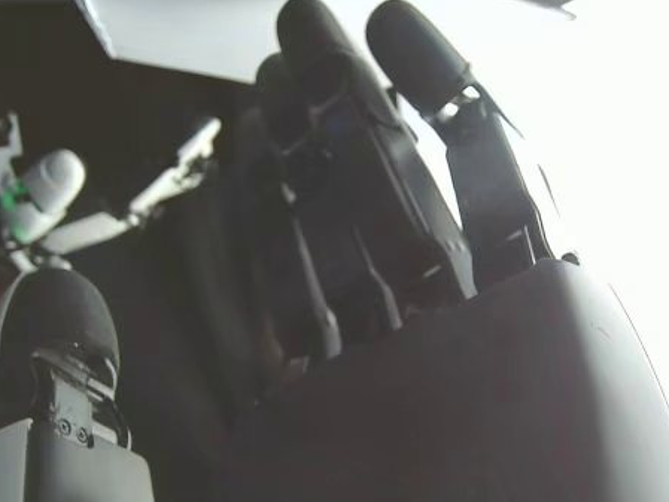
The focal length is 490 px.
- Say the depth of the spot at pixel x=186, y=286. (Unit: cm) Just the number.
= 89.4
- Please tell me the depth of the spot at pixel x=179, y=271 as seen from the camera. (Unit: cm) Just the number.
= 89.3
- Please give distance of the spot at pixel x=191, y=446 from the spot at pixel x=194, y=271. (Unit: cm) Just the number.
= 32.7
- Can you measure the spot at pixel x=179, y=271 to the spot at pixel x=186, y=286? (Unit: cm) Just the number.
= 3.0
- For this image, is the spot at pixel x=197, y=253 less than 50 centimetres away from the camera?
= no
